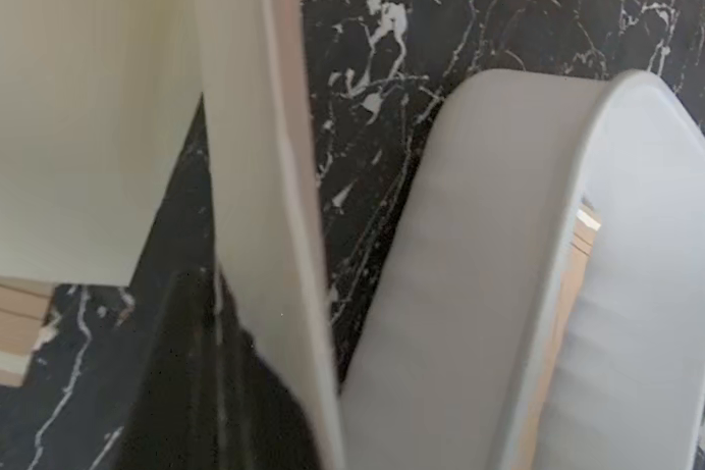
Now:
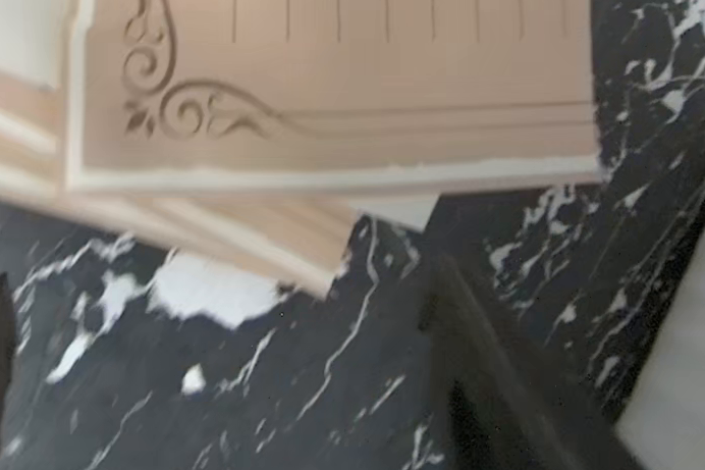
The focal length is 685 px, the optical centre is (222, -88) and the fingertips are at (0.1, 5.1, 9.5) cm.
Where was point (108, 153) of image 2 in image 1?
out of view
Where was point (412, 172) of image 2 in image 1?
[112, 217]
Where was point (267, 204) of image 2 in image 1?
out of view
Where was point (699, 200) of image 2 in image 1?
[397, 188]
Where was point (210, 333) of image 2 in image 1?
out of view
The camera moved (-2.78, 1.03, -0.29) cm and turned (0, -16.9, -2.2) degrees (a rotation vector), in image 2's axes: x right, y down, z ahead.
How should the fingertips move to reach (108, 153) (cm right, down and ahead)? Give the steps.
Match in image 1: out of view, so can't triangulate
Estimated depth ≈ 14.6 cm
Right of the camera ≈ -2.4 cm
Down from the camera ≈ 4.8 cm
From the fingertips = (right, down, depth) - fingertips = (-2.4, 4.8, 14.6) - (0.1, 5.1, 9.5) = (-2.5, -0.3, 5.1) cm
Between the fingers? no
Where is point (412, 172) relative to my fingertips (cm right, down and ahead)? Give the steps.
Match in image 1: (112, 217)
Lens distortion: small
Without the rotation = (112, 217) rotated by (0, 16.9, 2.2) degrees = (304, 215)
Parallax in x = 304 - 412 = -108 px
Pixels from centre = 304 - 222 = 82 px
Depth = (focal length · move right - pixels from centre · move ahead) / parallax = (685 · (-2.78) - 82 · (-0.29)) / (-108) = (-1904.3 - (-23.78)) / (-108) = -1880.52 / (-108) = 17.4 cm
Right of the camera ≈ 4.9 cm
Down from the camera ≈ 6.2 cm
From the fingertips = (right, down, depth) - fingertips = (4.9, 6.2, 17.4) - (0.1, 5.1, 9.5) = (4.8, 1.1, 7.9) cm
Between the fingers? no
